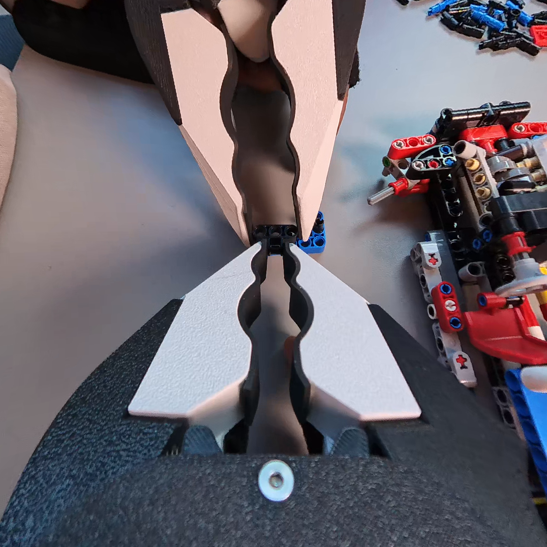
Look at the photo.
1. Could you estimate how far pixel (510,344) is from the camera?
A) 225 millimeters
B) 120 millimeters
B) 120 millimeters
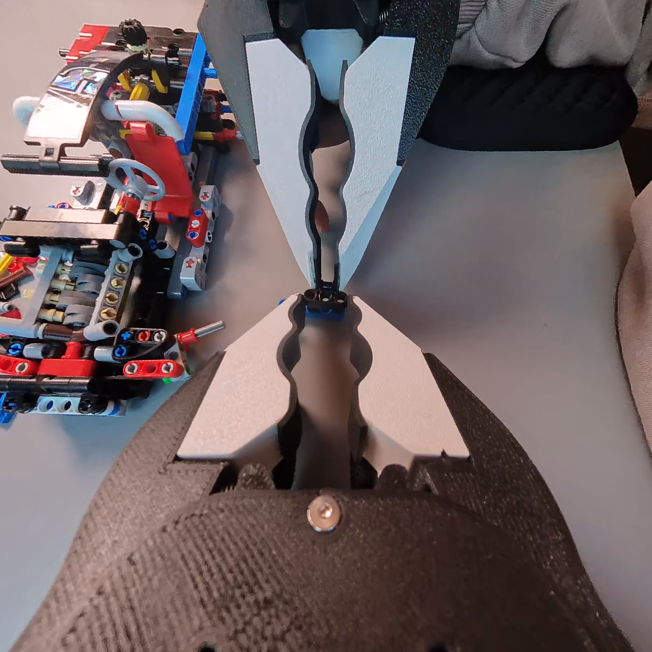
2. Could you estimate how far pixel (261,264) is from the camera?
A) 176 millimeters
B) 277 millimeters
A) 176 millimeters
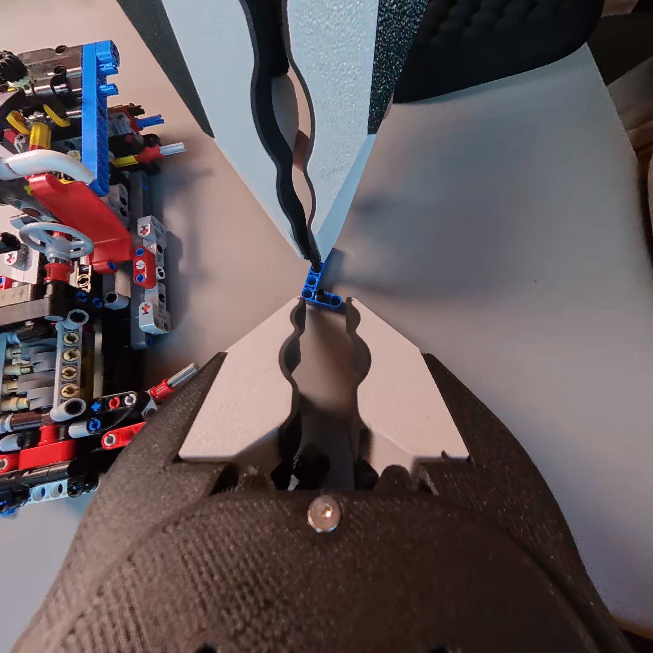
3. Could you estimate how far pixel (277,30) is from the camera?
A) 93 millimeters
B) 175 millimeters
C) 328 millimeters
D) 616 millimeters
A) 93 millimeters
